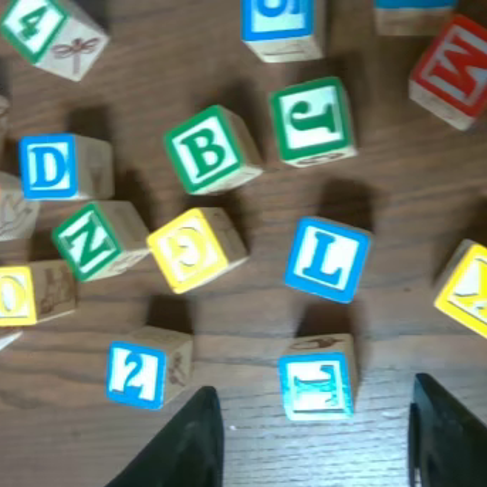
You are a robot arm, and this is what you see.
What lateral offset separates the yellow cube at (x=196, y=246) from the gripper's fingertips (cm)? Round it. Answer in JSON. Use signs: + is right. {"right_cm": -5}
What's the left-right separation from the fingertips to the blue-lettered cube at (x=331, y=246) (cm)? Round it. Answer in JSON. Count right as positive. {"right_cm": 1}
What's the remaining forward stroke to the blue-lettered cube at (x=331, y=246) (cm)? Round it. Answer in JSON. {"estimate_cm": 11}
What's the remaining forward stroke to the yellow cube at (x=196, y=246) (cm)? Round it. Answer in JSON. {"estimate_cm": 12}
